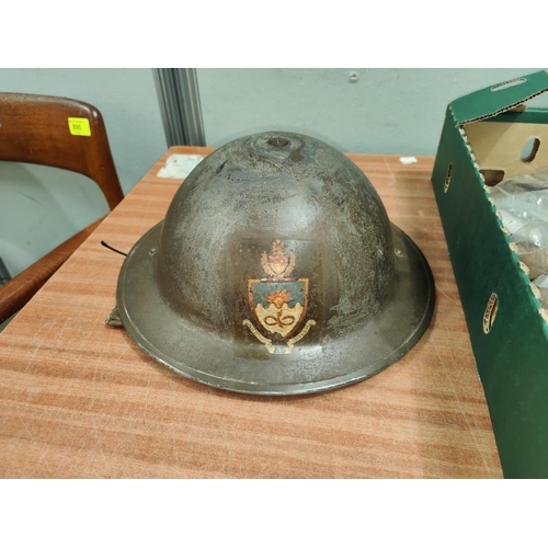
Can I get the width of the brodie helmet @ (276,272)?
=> around 0.282 m
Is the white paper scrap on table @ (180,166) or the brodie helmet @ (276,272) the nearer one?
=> the brodie helmet
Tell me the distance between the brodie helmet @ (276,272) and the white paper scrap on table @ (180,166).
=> around 0.426 m
